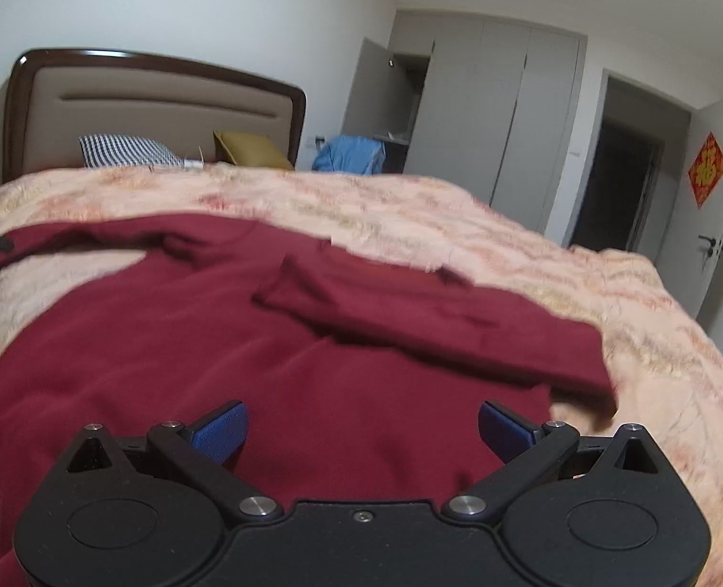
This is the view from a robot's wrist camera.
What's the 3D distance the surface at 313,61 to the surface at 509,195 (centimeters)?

181.8

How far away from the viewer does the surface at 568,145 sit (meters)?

2.219

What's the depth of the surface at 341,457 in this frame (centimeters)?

15.0

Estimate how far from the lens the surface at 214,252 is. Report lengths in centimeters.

34.4

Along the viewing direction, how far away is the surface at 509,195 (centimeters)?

255.4

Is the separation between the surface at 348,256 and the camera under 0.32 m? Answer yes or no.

No

